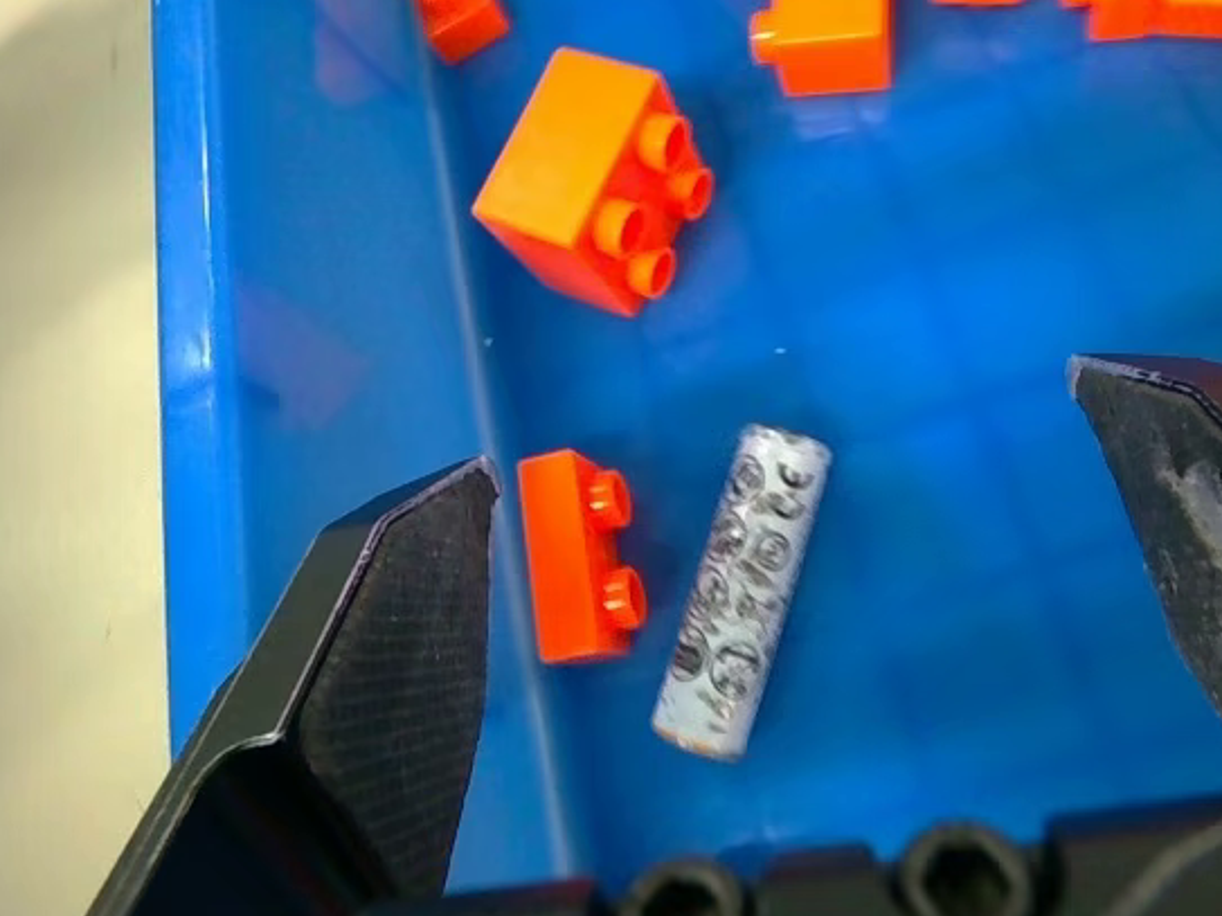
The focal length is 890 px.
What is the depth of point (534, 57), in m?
0.186
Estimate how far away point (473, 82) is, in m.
0.188
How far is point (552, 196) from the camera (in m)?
0.137
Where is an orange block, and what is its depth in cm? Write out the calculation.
Location: (572, 554)
Endpoints: (570, 451), (597, 659)
Span in the image = √((597 - 570)² + (659 - 451)²) = 210 px
Real span ≈ 3.3 cm
Depth = focal length · real span / span in the image = 890 · 3.3 / 210 = 14.0 cm
